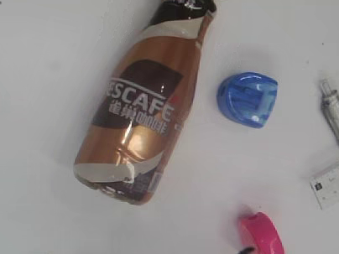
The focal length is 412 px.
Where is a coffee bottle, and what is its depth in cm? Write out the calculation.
Location: (136, 116)
Edges: (114, 71), (191, 104)
Apparent span = √((191 - 114)² + (104 - 71)²) = 84 px
True span ≈ 5.3 cm
Distance = focal length · true span / apparent span = 412 · 5.3 / 84 = 26.0 cm
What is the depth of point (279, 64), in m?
0.311
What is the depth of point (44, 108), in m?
0.293
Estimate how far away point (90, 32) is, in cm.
28.9
